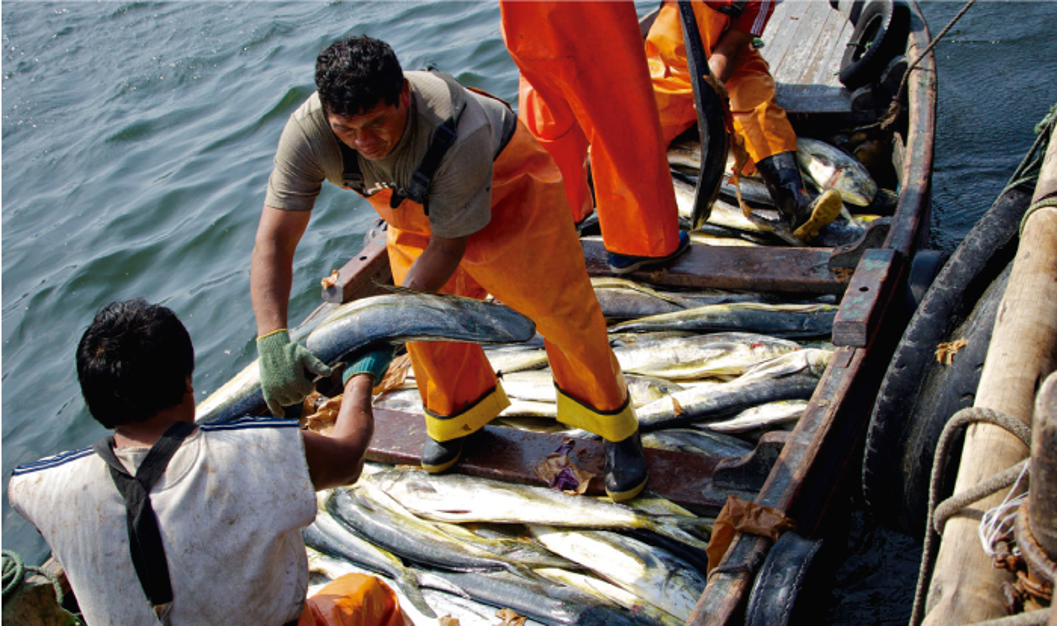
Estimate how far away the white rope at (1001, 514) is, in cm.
160.6
